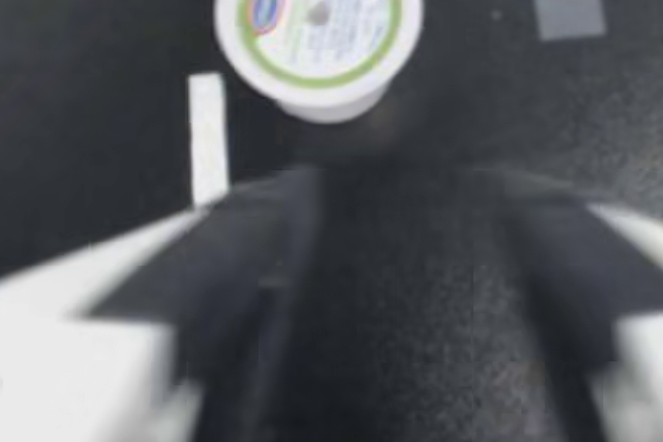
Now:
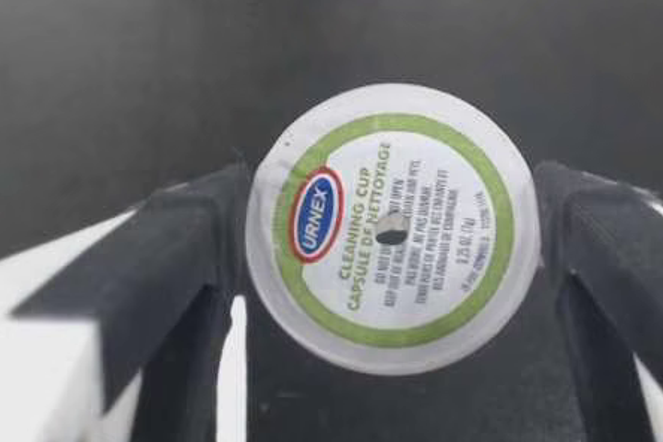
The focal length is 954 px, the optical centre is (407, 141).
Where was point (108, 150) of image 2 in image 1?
out of view
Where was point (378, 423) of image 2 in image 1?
[383, 226]
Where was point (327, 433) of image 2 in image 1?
[325, 237]
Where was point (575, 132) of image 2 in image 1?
out of view
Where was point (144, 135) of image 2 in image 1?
out of view
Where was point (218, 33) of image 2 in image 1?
out of view
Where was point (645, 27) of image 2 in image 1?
out of view
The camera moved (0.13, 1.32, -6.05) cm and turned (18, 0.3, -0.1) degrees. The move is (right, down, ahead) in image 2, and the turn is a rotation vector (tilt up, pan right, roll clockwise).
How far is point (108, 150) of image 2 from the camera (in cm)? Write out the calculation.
Match in image 1: out of view, so can't triangulate
Depth by eye ≈ 35.1 cm
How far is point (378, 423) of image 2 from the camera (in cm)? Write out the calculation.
Match in image 1: (383, 226)
Lens distortion: small
Corrected for the turn = (383, 226) rotated by (-18, -0.3, 0.1) degrees = (375, 548)
Shift in y = 548 - 423 = 125 px
Pixels from centre = 548 - 141 = 407 px
Depth = (focal length · move down - pixels from centre · move ahead) / shift = (954 · 1.32 - 407 · (-6.05)) / 125 = (1259.28 - (-2462.35)) / 125 = 3721.63 / 125 = 29.8 cm
